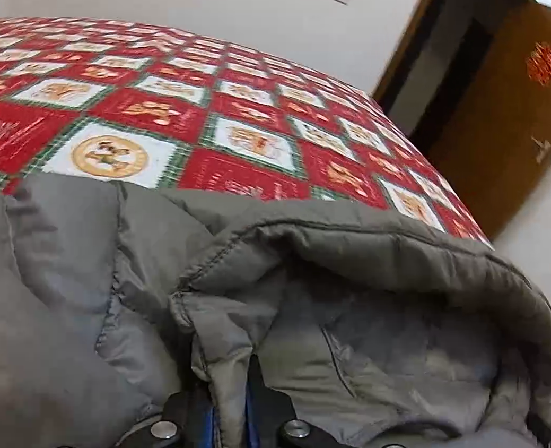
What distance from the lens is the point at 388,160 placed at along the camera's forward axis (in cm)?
45.0

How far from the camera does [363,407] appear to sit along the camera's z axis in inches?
4.63

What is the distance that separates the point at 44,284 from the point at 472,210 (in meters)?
2.35

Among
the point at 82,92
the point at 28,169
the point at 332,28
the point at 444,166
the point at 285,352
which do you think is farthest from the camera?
the point at 444,166

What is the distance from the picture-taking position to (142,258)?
11.0 cm

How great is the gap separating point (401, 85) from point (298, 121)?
3.72 meters

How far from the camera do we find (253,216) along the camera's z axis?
0.12m

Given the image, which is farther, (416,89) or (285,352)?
(416,89)

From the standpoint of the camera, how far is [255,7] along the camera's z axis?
1578 mm

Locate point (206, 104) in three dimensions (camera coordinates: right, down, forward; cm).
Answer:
(-6.9, -13.0, 32.9)

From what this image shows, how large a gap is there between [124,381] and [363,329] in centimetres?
10.7

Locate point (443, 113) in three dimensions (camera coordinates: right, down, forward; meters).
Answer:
(1.960, -1.331, 3.260)

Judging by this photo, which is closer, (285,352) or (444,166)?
(285,352)

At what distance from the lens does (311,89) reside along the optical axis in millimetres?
636

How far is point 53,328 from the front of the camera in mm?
79

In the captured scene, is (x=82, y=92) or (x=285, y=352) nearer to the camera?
(x=285, y=352)

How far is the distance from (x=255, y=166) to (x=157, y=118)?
0.313 ft

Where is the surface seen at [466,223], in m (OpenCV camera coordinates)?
(0.283, -0.013, 0.422)

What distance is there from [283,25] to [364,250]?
1935 millimetres

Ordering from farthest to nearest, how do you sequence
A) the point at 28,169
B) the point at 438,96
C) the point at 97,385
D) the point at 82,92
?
1. the point at 438,96
2. the point at 82,92
3. the point at 28,169
4. the point at 97,385

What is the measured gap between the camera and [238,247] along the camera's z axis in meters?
0.12

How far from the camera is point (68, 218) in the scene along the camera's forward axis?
109 mm

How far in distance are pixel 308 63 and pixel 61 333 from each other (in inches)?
80.10
